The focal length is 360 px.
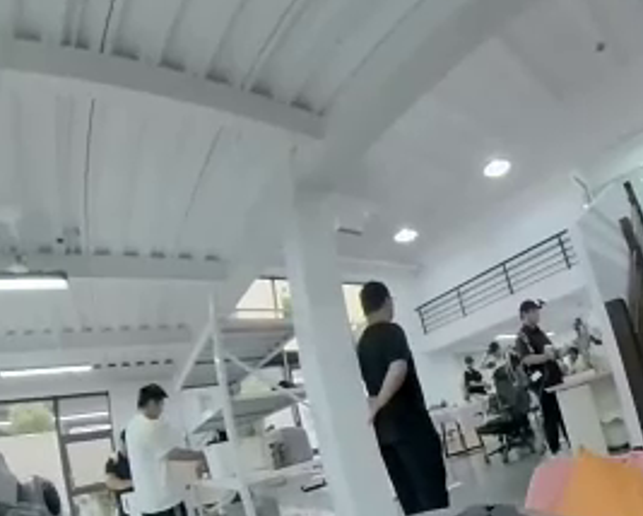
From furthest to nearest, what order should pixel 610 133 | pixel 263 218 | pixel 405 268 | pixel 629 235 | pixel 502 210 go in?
pixel 405 268 > pixel 502 210 > pixel 610 133 > pixel 629 235 > pixel 263 218

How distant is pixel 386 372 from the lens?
197.6 centimetres

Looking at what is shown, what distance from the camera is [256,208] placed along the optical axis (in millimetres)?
3005

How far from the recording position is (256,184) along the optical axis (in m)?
2.771

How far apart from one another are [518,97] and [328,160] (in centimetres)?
438.3

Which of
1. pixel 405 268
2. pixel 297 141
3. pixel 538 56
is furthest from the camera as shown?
pixel 405 268

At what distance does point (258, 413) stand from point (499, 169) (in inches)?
239.23

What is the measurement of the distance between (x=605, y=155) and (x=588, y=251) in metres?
4.687

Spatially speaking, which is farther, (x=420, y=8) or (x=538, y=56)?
(x=538, y=56)

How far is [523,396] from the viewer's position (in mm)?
3511

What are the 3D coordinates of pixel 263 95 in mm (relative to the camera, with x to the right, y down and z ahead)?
(-343, -859, 2059)

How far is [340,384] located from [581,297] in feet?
18.441

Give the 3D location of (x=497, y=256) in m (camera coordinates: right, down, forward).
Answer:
(3.502, -0.117, 6.897)

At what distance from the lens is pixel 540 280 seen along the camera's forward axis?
19.590 ft

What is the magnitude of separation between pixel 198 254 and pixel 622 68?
20.179 ft

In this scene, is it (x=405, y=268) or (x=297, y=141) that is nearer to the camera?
(x=297, y=141)

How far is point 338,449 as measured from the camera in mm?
1704

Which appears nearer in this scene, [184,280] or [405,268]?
[184,280]

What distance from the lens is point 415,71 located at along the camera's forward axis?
1.653 m

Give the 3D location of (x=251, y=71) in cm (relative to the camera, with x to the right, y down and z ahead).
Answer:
(-39.5, -92.7, 191.9)

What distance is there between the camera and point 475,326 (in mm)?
6801

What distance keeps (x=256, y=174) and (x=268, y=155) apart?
20.9 cm

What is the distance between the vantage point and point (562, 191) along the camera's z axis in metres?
5.985
